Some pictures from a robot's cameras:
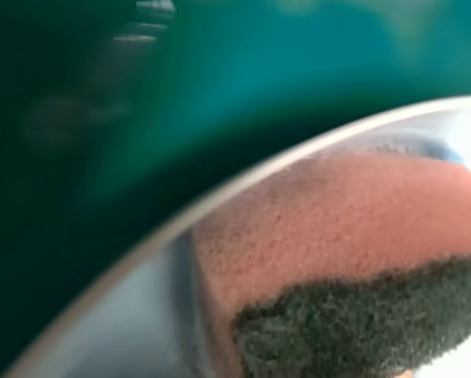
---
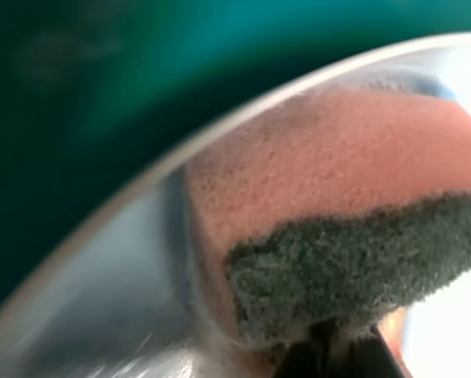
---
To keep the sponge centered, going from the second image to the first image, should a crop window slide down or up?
down
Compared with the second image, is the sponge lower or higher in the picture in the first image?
lower
